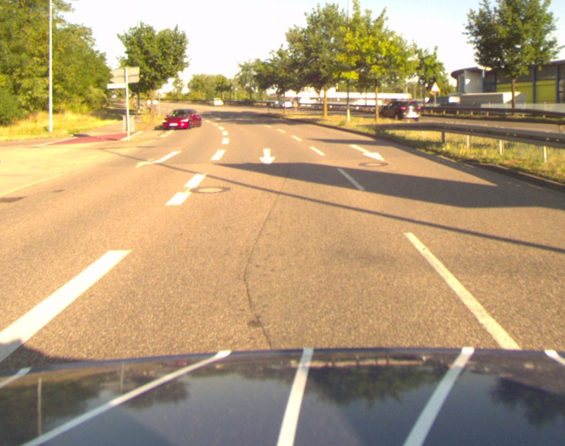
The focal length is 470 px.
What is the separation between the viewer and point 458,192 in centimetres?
880

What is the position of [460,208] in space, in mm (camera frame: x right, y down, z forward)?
(2898, -238, 7604)

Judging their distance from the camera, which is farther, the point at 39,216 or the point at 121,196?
the point at 121,196

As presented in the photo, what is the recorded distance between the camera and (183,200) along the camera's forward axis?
29.8ft

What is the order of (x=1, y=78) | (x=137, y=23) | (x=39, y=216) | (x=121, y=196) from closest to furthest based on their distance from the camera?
(x=39, y=216) → (x=121, y=196) → (x=1, y=78) → (x=137, y=23)

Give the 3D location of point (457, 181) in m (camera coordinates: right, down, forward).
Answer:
(3.82, -0.90, 10.06)

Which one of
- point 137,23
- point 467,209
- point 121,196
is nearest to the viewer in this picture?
point 467,209

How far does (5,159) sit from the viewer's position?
1599 centimetres

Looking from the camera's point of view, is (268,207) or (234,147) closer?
(268,207)

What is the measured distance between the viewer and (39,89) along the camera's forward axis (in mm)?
35109

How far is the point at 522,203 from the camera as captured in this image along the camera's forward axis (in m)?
7.79

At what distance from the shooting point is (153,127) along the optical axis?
3557 centimetres

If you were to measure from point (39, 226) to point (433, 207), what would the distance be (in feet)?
20.1

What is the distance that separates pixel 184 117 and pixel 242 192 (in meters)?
24.4

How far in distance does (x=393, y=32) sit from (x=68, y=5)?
31.2 metres

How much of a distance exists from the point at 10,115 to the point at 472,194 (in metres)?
30.3

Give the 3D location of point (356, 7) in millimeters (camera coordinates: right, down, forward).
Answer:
(4775, -13518, 27588)

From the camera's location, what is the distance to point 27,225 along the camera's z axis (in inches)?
299

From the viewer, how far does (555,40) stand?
28125 millimetres

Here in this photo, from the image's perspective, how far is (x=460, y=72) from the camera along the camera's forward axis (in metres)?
57.0

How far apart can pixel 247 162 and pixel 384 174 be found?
15.5 feet

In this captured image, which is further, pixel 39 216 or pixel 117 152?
pixel 117 152

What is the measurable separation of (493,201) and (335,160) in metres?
6.49
